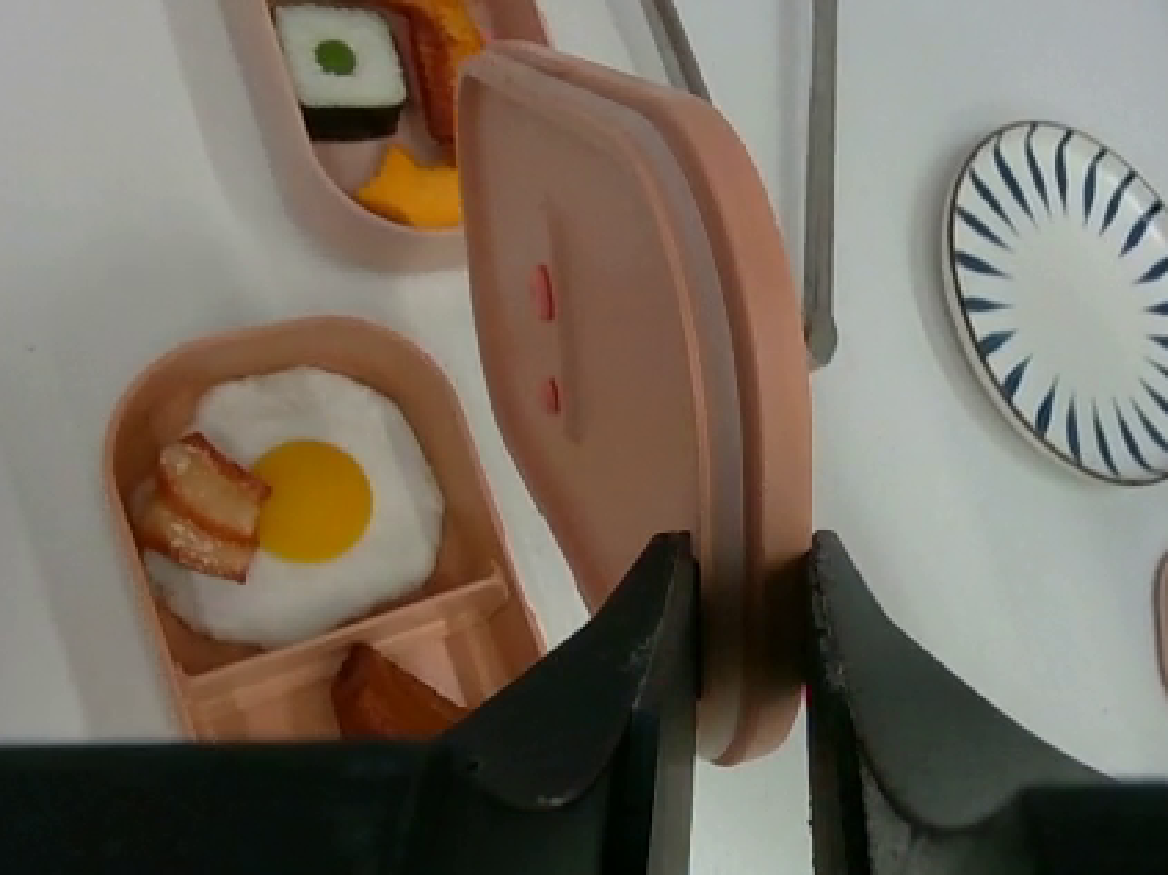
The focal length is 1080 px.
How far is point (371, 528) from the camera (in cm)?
34.8
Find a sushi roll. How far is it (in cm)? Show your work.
Pixel: (341, 48)
Endpoints: (326, 4), (367, 138)
Size in pixels = sqrt((367 - 326)**2 + (138 - 4)**2) = 140 px
Physical size ~ 4.7 cm
Depth = focal length * physical size / size in pixels = 1080 * 4.7 / 140 = 36.3 cm
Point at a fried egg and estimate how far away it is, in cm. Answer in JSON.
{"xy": [352, 509], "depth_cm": 34.4}
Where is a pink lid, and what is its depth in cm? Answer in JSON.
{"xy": [633, 296], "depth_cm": 16.0}
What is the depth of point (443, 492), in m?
0.36
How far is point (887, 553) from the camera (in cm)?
47.1
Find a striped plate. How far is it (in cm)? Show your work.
Pixel: (1083, 310)
Endpoints: (994, 132), (1166, 475)
Size in pixels = sqrt((1166 - 994)**2 + (475 - 132)**2) = 384 px
Physical size ~ 20.3 cm
Depth = focal length * physical size / size in pixels = 1080 * 20.3 / 384 = 57.1 cm
